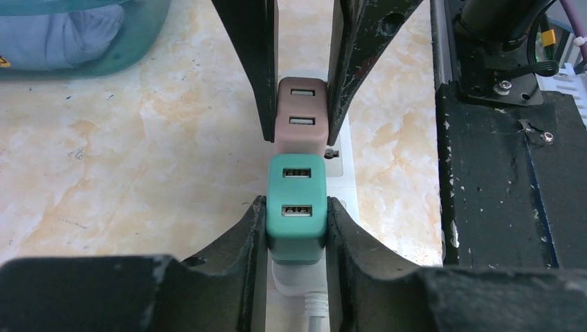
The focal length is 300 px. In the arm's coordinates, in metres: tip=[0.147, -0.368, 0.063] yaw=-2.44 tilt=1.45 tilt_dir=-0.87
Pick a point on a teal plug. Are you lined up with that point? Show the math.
Teal plug: pixel (296, 191)
Going straight down, the gripper lands at: (298, 204)
Offset right in the picture ≈ -0.001 m
Offset up in the picture ≈ -0.006 m, after correcting for the viewing angle (in raw pixels, the point is above the landing spot)
Picture right, in the arm's axes = (cos(yaw), sin(yaw)) = (cos(-2.44), sin(-2.44)) = (-0.764, -0.645)
Picture up, in the arm's axes = (-sin(yaw), cos(yaw)) = (0.645, -0.764)
Move = offset right × picture right + offset up × picture up = -0.001 × (-0.764, -0.645) + (-0.006) × (0.645, -0.764) = (-0.003, 0.005) m
Target = tip + move = (0.147, -0.368) + (-0.003, 0.005) = (0.144, -0.363) m
Distance to move = √((-0.003)² + 0.005²) = 0.006 m
Lined up (within 0.02 m)? 0.006 < 0.02, so yes
